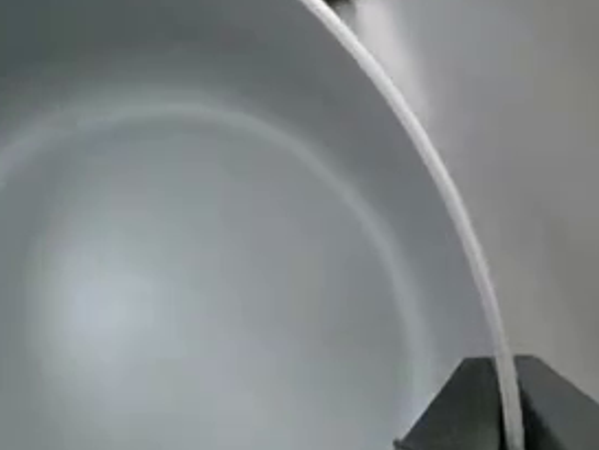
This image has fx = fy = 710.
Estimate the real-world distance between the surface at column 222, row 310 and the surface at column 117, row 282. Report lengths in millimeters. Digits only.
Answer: 24
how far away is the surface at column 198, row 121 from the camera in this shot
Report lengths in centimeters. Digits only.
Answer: 14.6
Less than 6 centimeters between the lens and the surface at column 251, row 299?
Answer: Nope.
